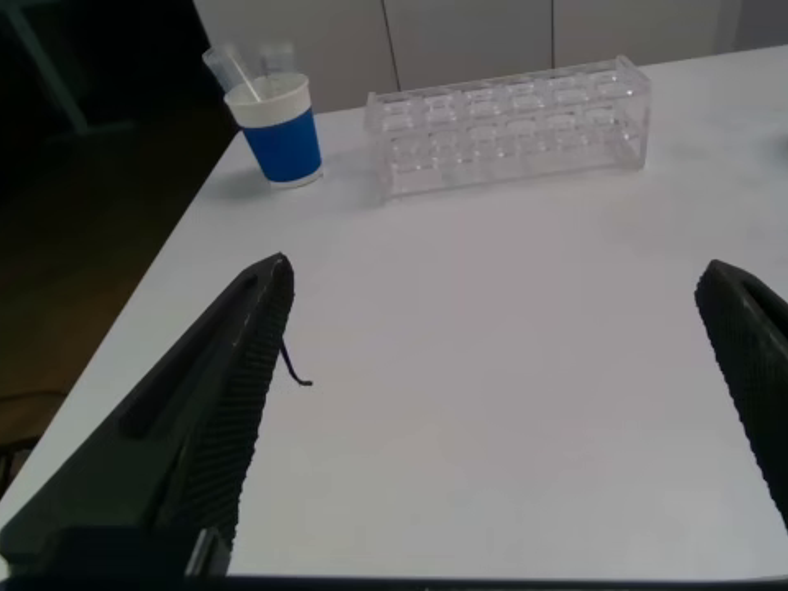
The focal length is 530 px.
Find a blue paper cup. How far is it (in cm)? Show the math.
Position in the image: (274, 117)
Opposite edges: (264, 79), (283, 187)
Size in the image = √((283 − 264)² + (187 − 79)²) = 110 px
True size ≈ 10.0 cm
Depth = focal length × true size ÷ size in the image = 530 × 10.0 ÷ 110 = 48.2 cm
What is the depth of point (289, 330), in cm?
36.9
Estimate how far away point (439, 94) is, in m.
0.48
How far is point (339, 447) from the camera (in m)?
0.29
